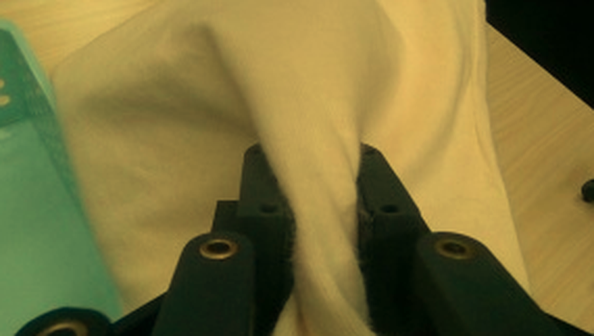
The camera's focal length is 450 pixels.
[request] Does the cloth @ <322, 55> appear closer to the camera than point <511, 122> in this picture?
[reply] Yep.
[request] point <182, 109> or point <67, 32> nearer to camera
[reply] Point <182, 109>.
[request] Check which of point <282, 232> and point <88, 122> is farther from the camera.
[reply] Point <88, 122>.
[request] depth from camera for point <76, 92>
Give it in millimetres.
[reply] 145mm.
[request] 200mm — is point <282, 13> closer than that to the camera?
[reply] Yep.
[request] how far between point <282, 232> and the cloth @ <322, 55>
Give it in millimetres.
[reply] 54mm.
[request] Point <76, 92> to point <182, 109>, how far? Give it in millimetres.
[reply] 45mm.
